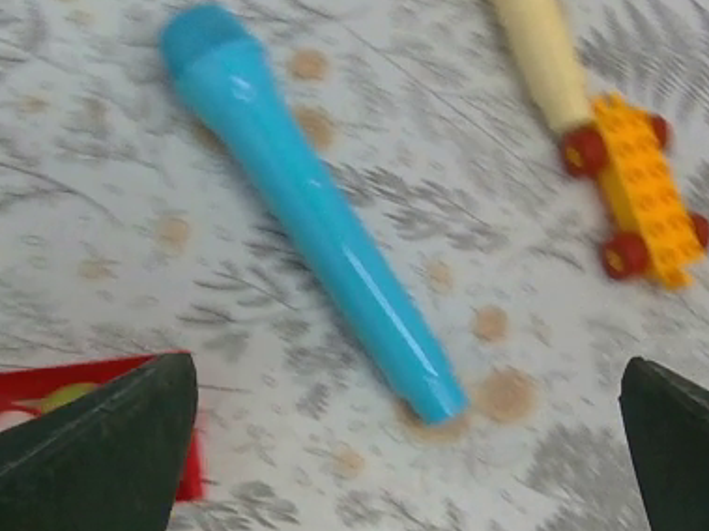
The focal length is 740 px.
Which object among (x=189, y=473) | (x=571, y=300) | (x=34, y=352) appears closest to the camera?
(x=189, y=473)

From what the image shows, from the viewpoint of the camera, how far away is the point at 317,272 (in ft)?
1.180

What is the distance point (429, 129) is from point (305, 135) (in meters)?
0.070

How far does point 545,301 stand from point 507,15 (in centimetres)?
16.6

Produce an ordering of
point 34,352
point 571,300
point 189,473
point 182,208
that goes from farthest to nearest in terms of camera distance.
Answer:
point 571,300, point 182,208, point 34,352, point 189,473

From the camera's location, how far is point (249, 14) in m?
0.410

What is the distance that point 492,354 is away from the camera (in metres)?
0.386

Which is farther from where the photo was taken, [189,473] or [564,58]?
[564,58]

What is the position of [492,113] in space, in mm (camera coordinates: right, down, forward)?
(81, -89, 423)

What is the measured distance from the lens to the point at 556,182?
420mm

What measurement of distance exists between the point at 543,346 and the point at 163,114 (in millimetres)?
234

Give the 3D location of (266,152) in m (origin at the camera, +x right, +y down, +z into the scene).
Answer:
(-0.041, -0.054, 0.355)

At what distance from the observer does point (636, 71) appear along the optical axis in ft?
1.481

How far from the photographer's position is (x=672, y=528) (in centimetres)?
11.6

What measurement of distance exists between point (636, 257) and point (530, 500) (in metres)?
0.143

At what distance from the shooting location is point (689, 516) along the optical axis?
11.0 cm

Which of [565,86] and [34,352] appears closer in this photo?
[34,352]

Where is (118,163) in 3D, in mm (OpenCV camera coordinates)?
(-116, -50, 375)

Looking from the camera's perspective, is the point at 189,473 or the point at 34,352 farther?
the point at 34,352

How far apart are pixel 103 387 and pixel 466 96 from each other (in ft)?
1.108

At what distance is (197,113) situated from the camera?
36.6cm

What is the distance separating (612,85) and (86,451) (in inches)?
16.44

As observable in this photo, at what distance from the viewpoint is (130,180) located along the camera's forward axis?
1.228 feet
